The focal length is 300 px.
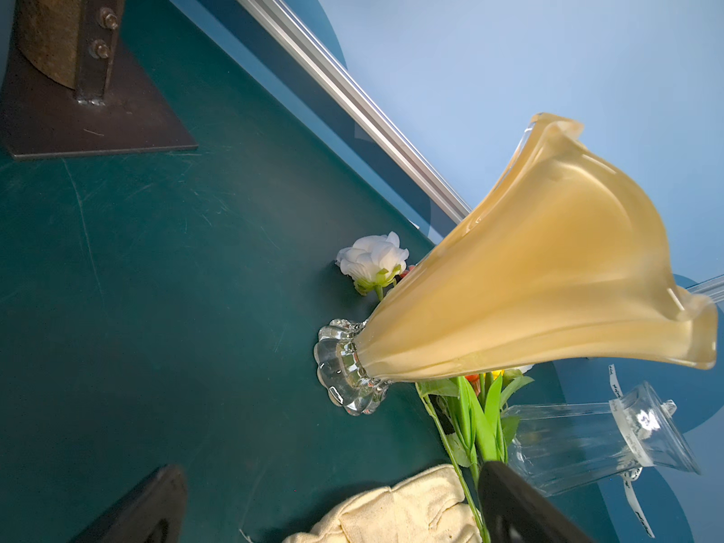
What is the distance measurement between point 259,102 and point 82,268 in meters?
0.29

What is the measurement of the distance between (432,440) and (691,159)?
608 millimetres

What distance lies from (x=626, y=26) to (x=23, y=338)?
0.66m

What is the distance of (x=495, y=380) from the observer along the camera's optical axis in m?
0.36

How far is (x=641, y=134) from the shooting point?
525mm

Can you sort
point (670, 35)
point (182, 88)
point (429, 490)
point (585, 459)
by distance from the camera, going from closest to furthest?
point (429, 490) < point (182, 88) < point (585, 459) < point (670, 35)

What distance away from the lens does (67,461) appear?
0.13 metres

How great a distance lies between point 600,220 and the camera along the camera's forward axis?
0.462ft

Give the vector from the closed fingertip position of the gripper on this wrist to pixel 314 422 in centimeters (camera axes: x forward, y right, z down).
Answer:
(13.9, -2.9, 5.5)

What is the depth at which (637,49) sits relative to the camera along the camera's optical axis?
447mm

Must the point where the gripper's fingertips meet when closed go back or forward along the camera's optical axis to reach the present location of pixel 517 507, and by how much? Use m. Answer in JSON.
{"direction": "back", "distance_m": 0.027}

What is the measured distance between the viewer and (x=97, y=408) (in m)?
0.14

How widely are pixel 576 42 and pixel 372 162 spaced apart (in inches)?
11.52

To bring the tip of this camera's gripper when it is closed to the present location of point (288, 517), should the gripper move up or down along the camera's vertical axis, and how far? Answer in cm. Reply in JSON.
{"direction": "down", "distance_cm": 9.4}

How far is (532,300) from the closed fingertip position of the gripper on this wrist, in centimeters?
12.6

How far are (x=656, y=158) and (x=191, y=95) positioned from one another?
69.2cm

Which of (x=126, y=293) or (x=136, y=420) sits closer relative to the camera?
(x=136, y=420)

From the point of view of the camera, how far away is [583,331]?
0.530 ft

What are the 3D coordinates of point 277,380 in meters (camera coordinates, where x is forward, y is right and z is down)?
(0.224, -0.065, 0.079)

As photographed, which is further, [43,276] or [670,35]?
[670,35]

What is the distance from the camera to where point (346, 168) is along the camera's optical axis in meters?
0.46

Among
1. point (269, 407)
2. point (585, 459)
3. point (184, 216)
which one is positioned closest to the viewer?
point (269, 407)

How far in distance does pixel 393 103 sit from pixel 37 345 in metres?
0.49

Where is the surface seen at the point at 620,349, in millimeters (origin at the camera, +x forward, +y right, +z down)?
(160, 126, 36)

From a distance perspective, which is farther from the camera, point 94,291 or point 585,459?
point 585,459

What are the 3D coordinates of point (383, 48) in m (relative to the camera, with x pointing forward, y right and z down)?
(0.442, 0.026, -0.287)

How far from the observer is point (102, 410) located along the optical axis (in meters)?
0.14
